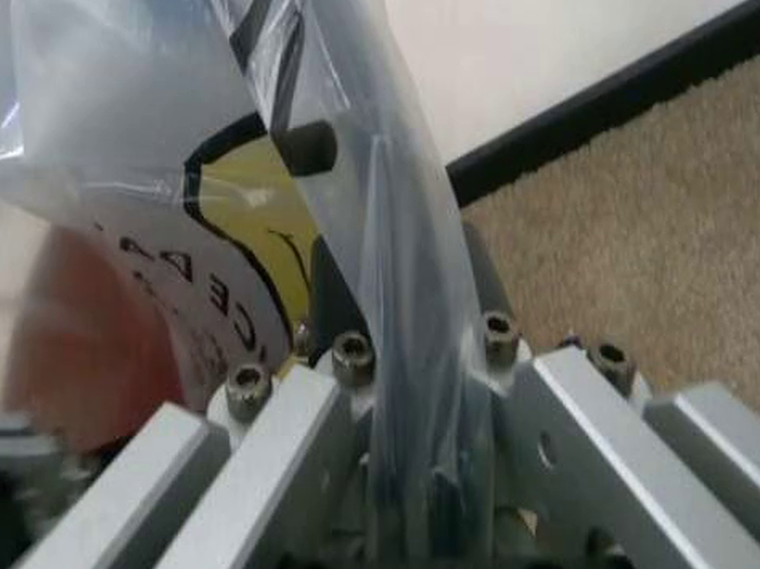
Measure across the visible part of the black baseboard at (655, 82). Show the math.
Physical size ≈ 4.2 cm
Endpoints: (643, 59), (665, 100)
Size in the image = √((665 - 643)² + (100 - 59)²) = 47 px
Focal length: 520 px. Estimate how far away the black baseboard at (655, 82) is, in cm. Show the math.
Distance from the camera = focal length · physical size / size in the image = 520 · 4.2 / 47 = 46.5 cm
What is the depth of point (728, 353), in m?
0.38
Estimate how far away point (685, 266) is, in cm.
42.2
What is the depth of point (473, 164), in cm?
52.4
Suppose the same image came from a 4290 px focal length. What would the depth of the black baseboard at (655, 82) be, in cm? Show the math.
Distance from the camera = focal length · physical size / size in the image = 4290 · 4.2 / 47 = 383.4 cm
